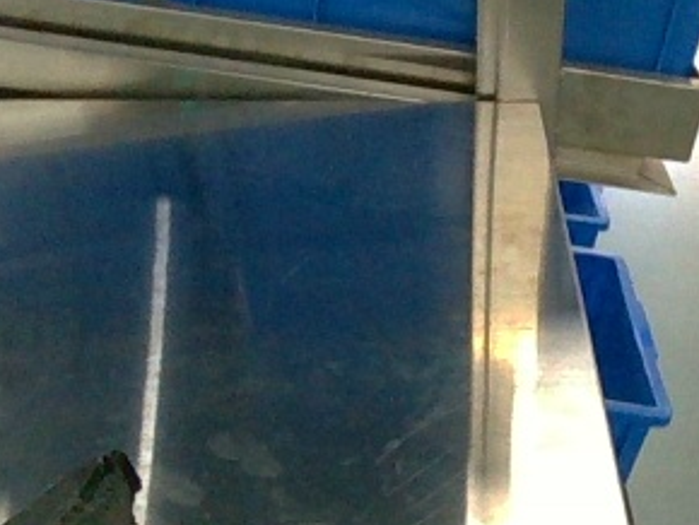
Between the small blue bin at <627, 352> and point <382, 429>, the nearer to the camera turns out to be point <382, 429>.
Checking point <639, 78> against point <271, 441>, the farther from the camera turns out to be point <639, 78>.
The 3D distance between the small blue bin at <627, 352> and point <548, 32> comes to 587 mm.
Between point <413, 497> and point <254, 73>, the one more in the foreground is point <413, 497>.
